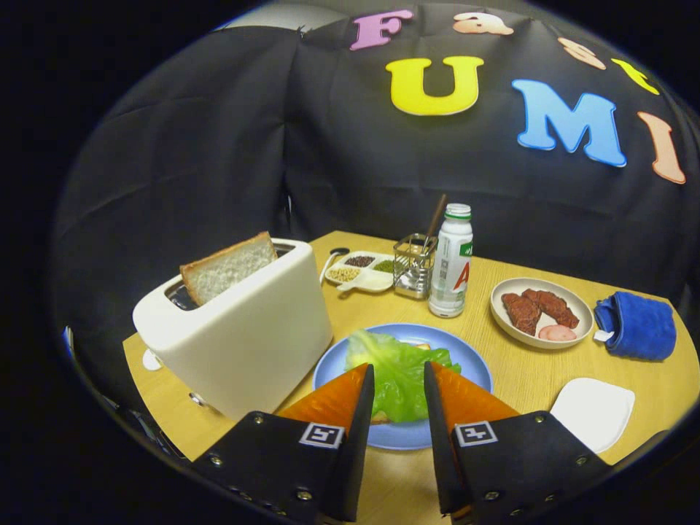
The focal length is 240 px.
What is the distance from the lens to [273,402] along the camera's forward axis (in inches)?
8.75

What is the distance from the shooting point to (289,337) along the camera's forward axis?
0.822ft

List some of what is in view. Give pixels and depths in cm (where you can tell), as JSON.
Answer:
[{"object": "bread", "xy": [380, 418]}, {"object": "meat dish", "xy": [542, 312], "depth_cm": 31.5}, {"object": "seasoning dish", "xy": [359, 270], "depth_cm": 57.5}, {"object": "blue cloth", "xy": [639, 327]}, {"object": "table", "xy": [526, 378], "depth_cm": 21.4}, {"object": "white tray", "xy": [594, 411]}]

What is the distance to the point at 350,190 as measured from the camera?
793 mm

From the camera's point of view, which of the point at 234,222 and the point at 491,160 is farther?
the point at 234,222

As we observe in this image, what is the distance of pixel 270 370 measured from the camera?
0.726 ft

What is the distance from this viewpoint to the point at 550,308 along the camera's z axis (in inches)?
11.96

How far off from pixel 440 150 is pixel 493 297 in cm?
49.9

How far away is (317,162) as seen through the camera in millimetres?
817

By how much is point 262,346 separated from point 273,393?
0.078m

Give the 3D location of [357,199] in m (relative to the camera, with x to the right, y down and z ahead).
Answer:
(0.020, -0.250, 0.793)

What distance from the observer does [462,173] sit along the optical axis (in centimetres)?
57.0

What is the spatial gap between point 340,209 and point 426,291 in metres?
0.535

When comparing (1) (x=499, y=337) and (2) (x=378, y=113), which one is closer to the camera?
(1) (x=499, y=337)

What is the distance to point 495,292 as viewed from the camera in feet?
1.288

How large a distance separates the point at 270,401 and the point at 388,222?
68.3 centimetres

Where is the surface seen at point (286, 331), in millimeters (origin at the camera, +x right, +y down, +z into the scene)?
(-73, 86, 245)

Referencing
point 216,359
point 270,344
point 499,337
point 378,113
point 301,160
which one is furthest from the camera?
point 301,160
